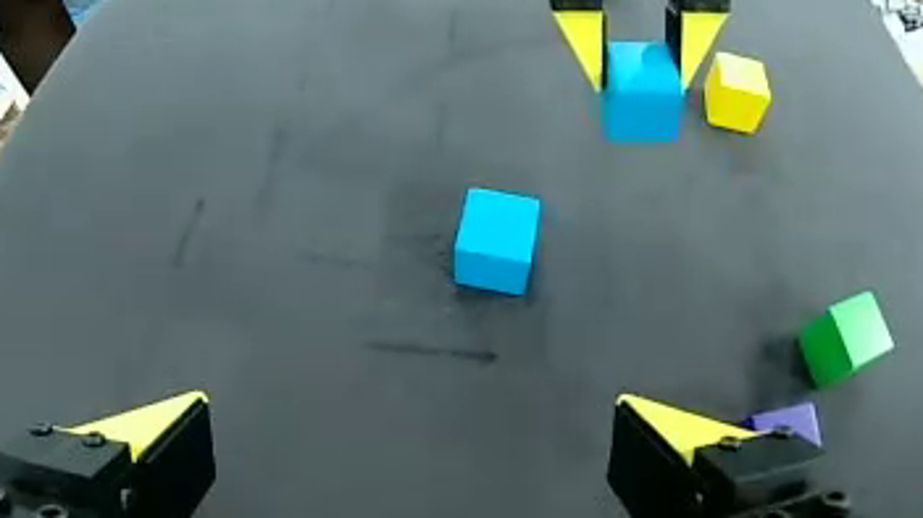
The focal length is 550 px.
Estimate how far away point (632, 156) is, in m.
0.269
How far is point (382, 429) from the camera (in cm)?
20.1
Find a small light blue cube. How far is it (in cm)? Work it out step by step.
Location: (498, 222)
Edge pixels: (487, 288), (505, 192)
Size in pixels = sqrt((505 - 487)**2 + (288 - 192)**2) = 98 px
Actual size ~ 4.0 cm
Distance from the camera = focal length * actual size / size in pixels = 550 * 4.0 / 98 = 22.4 cm
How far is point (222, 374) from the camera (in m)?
0.216
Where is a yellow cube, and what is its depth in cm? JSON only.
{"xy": [737, 85], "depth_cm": 25.4}
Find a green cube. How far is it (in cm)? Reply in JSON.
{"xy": [848, 335], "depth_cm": 17.2}
